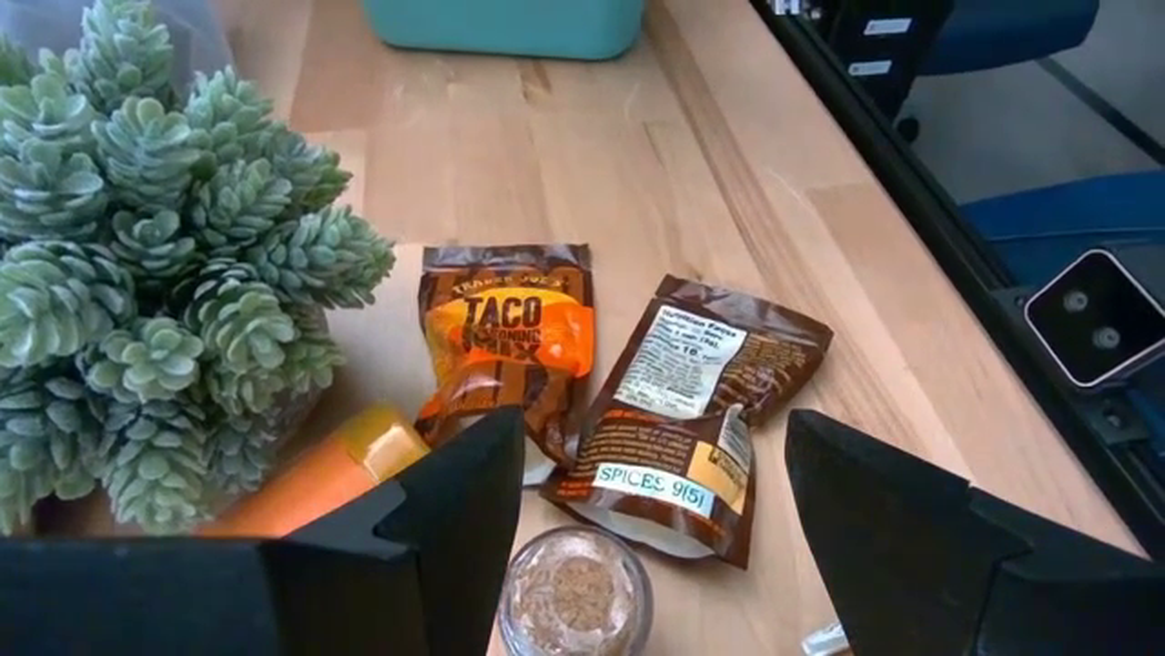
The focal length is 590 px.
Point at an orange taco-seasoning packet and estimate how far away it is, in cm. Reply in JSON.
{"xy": [506, 294], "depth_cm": 26.6}
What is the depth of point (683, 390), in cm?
22.8
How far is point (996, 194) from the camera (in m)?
1.60
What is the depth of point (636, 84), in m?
0.38
